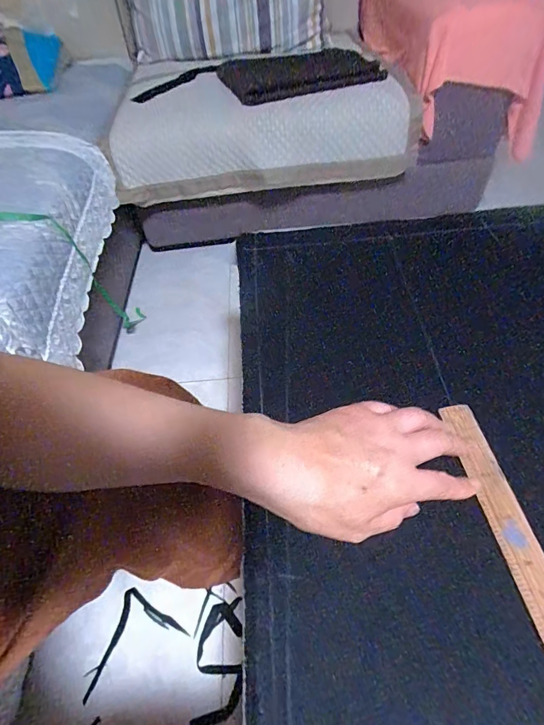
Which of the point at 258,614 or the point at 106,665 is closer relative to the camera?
the point at 258,614

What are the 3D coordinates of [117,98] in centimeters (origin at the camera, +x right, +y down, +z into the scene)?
(-42.1, -72.0, 108.1)

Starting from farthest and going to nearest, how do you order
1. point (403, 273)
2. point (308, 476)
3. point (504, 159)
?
point (504, 159) → point (403, 273) → point (308, 476)

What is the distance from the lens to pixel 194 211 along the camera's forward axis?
108.9 centimetres

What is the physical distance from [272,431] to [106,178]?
857mm

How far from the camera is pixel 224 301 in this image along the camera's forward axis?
1143 mm

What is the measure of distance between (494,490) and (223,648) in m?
0.53

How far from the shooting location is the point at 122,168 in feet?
3.00

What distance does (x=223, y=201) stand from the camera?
106.1 cm

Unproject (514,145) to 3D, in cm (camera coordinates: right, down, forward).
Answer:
(64.6, -57.8, 105.4)

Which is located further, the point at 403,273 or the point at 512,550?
the point at 403,273

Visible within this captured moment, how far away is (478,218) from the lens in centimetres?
55.1

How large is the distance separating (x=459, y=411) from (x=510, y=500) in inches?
3.27

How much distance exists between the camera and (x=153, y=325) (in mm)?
1080

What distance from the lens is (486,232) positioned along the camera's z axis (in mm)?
554

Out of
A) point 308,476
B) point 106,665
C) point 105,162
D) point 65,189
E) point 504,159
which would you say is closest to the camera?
point 308,476

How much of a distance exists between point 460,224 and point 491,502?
0.40 meters

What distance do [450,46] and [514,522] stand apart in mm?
1026

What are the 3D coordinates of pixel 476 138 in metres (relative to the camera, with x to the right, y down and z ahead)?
(0.525, -0.574, 1.016)

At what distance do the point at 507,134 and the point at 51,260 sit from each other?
112.6cm

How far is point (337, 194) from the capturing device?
3.574 ft

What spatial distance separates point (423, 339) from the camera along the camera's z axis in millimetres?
588

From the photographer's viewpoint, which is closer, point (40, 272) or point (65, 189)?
point (40, 272)
